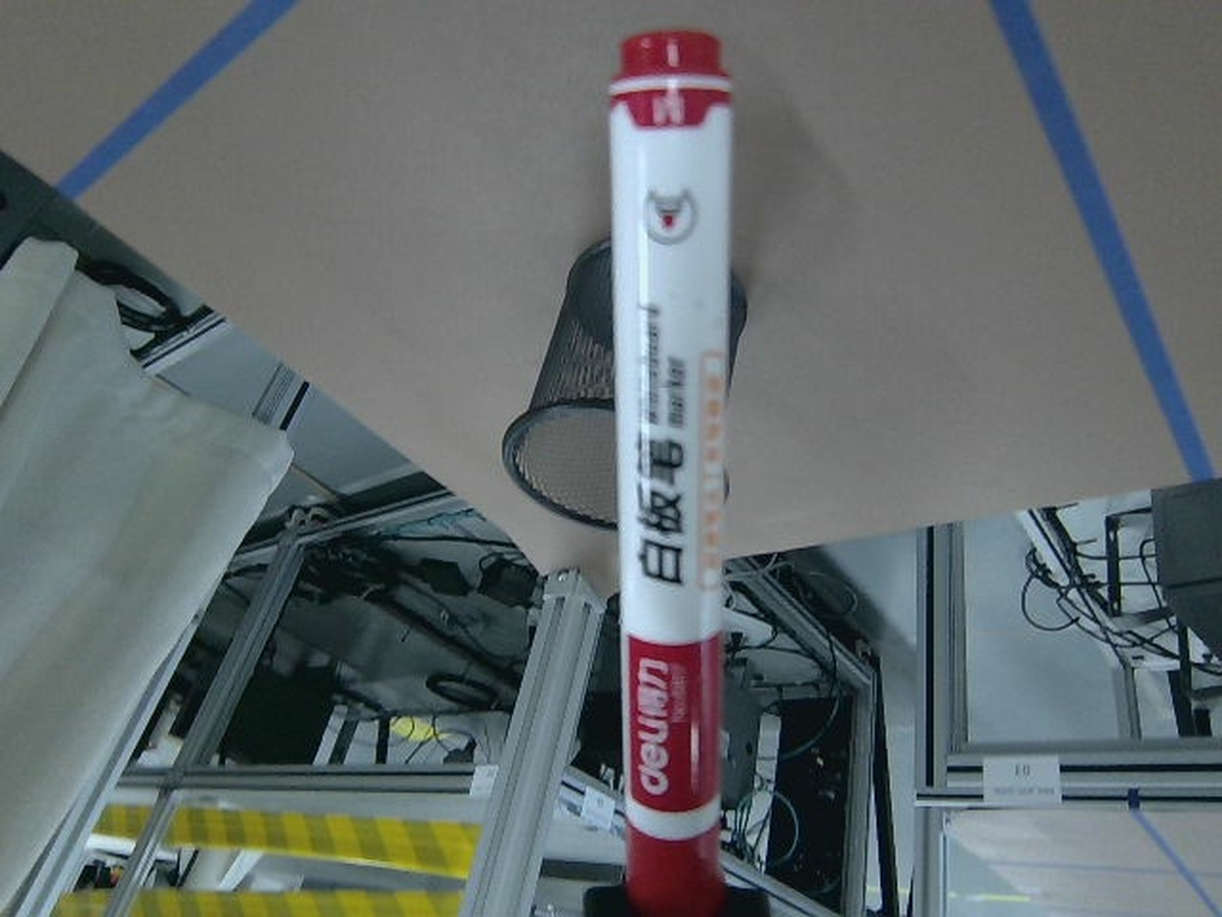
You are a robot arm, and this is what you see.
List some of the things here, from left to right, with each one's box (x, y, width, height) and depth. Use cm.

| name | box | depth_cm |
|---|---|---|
| aluminum frame | [460, 571, 143, 346] | 58.4 |
| aluminum frame | [913, 523, 309, 394] | 100.8 |

